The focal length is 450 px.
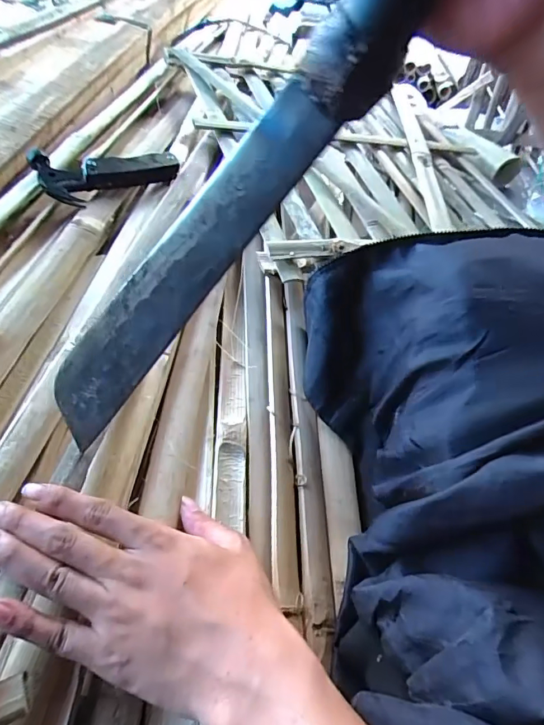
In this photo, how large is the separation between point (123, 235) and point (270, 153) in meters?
0.30

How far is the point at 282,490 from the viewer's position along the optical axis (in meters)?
0.37

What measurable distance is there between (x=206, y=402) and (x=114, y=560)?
0.521 ft

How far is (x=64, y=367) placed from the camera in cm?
28.1

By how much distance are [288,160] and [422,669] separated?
288 millimetres

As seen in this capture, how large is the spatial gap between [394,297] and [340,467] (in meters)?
0.16

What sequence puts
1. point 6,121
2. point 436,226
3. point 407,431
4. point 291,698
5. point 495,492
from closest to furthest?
point 291,698, point 495,492, point 407,431, point 6,121, point 436,226

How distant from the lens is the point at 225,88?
2.136 ft

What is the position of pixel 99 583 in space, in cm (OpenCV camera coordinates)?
(-9.6, 12.3, 24.9)

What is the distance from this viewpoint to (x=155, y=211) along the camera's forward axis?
0.48 metres

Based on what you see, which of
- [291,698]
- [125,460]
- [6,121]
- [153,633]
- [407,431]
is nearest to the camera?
[291,698]

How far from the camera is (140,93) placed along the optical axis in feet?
2.13

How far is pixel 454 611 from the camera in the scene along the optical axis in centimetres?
26.6

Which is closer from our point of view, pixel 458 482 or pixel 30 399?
pixel 458 482

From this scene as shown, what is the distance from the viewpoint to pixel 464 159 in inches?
29.88

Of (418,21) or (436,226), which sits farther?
(436,226)

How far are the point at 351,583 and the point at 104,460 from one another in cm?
20.4

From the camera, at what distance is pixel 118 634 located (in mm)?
236

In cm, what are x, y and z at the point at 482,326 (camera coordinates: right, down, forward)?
(16.1, -2.7, 34.1)

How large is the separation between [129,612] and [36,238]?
14.40 inches

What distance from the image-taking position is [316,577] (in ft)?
1.11

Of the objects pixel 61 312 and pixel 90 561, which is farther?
pixel 61 312

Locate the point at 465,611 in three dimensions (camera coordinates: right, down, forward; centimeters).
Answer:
(11.4, 14.6, 26.2)
